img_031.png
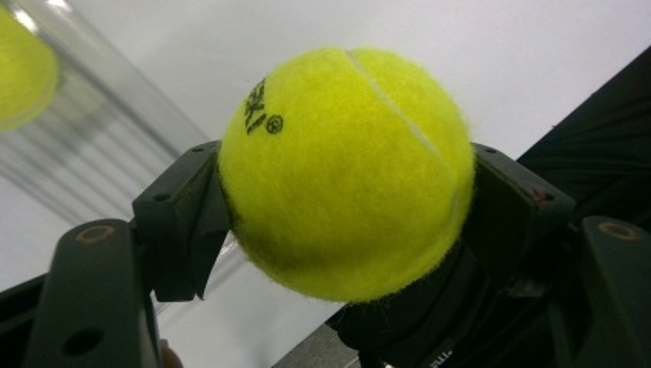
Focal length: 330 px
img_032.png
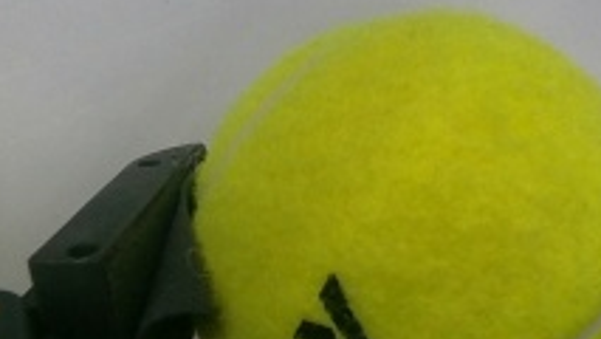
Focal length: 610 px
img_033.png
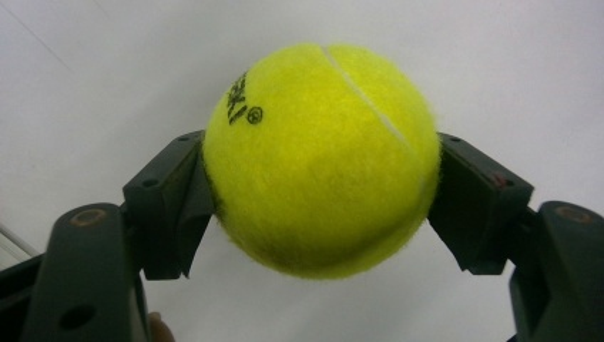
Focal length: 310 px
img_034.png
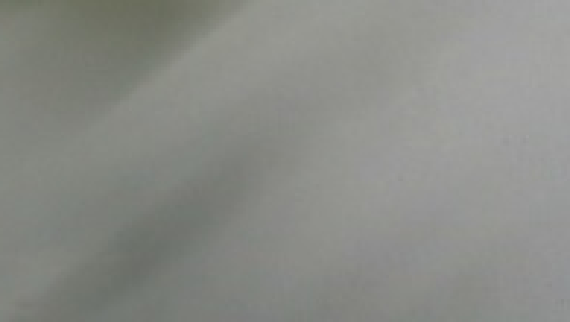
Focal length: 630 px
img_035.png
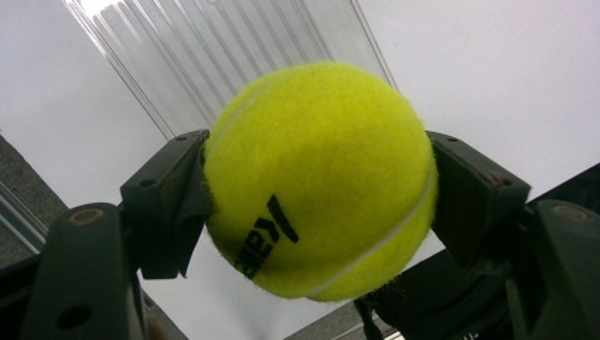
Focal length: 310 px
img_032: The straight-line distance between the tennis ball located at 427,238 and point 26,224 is 10.0 cm.
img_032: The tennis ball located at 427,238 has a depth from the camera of 5.5 cm.
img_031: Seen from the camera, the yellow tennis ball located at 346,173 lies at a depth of 7.1 cm.
